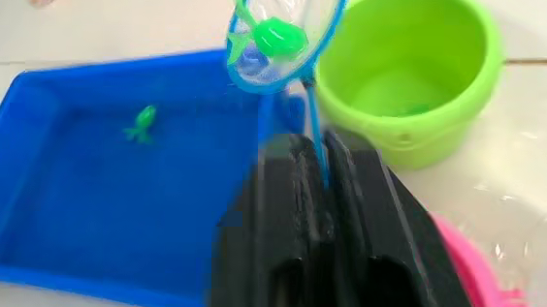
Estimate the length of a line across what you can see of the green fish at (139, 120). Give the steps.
Real size ≈ 3.1 cm
Edges: (137, 140), (141, 110)
Apparent size = √((141 - 137)² + (140 - 110)²) = 30 px
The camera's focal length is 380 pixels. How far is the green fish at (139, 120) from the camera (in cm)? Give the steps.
Depth = focal length · real size / apparent size = 380 · 3.1 / 30 = 39.3 cm
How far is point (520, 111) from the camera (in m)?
0.263
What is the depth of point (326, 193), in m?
0.070
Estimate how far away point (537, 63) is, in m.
0.282
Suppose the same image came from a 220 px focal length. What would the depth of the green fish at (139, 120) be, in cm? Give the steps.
Depth = focal length · real size / apparent size = 220 · 3.1 / 30 = 22.7 cm
